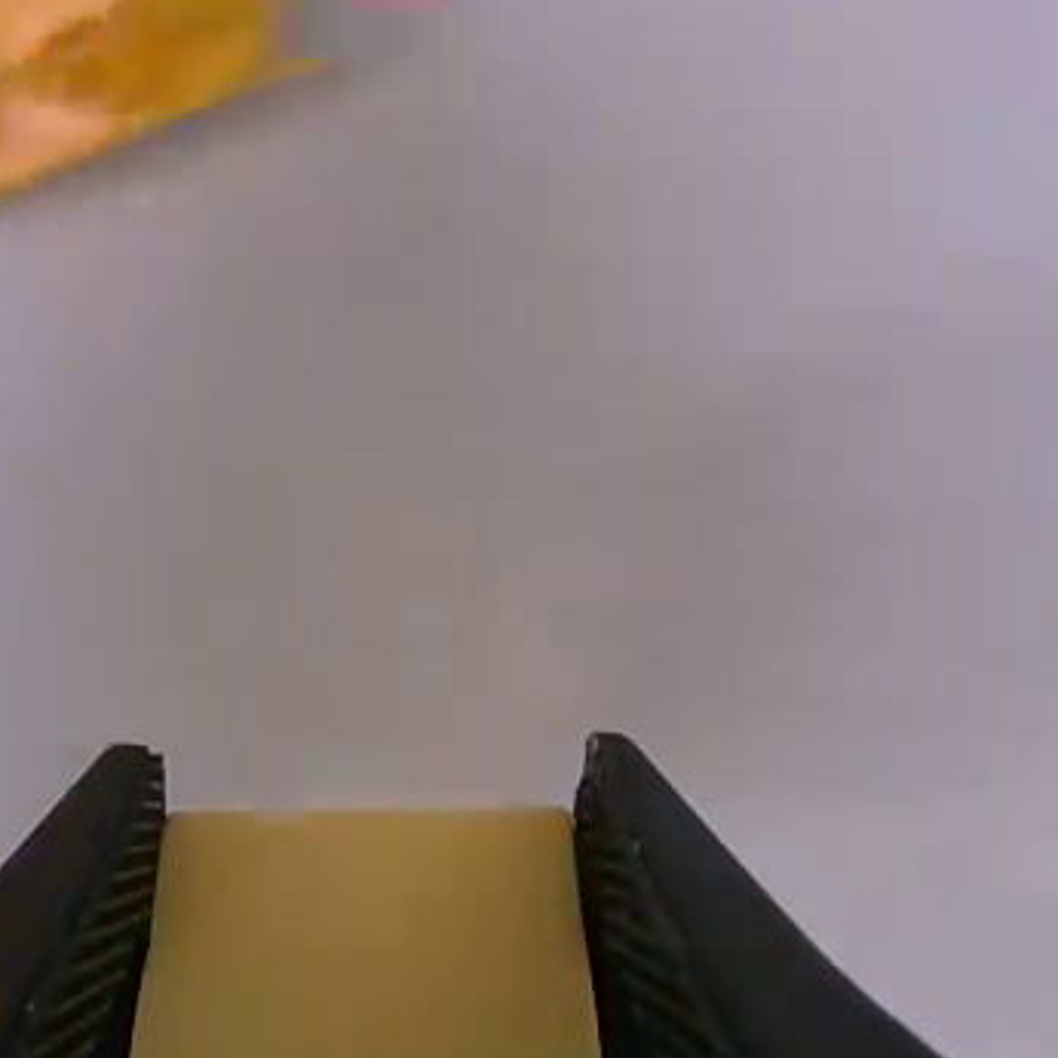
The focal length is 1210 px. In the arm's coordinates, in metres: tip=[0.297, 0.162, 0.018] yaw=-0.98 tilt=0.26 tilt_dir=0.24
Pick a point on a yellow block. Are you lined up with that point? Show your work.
Yellow block: pixel (363, 949)
Where the gripper would land: (365, 808)
Offset right in the picture ≈ -0.001 m
Offset up in the picture ≈ -0.003 m
Picture right, in the arm's axes = (cos(yaw), sin(yaw)) = (cos(-0.98), sin(-0.98)) = (0.557, -0.830)
Picture up, in the arm's axes = (-sin(yaw), cos(yaw)) = (0.830, 0.557)
Move = offset right × picture right + offset up × picture up = -0.001 × (0.557, -0.830) + (-0.003) × (0.830, 0.557) = (-0.003, -0.001) m
Target = tip + move = (0.297, 0.162) + (-0.003, -0.001) = (0.294, 0.161) m
Distance to move = √((-0.003)² + (-0.001)²) = 0.003 m
Lined up (within 0.02 m)? 0.003 < 0.02, so yes
